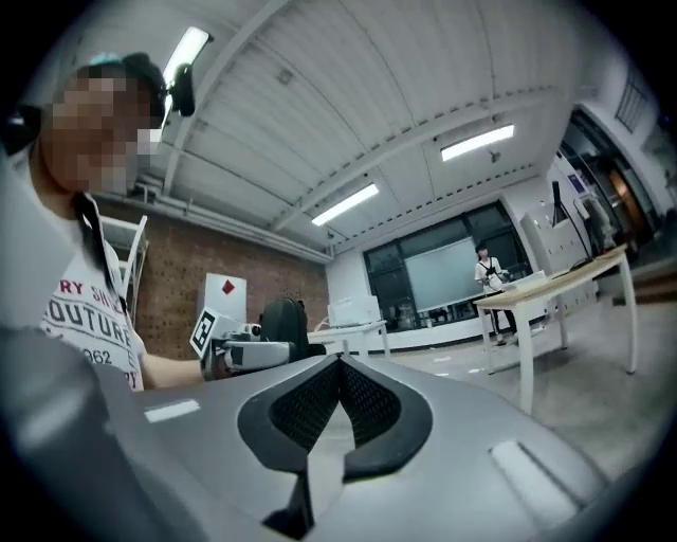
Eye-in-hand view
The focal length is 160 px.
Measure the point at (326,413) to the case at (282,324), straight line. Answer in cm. 12.2 centimetres.
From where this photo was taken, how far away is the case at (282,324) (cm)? 18.7 centimetres.
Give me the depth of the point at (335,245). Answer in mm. 4344 millimetres.
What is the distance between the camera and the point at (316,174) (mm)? 2180 millimetres.
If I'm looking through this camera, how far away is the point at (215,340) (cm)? 16.4 centimetres.
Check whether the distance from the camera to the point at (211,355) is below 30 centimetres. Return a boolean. True
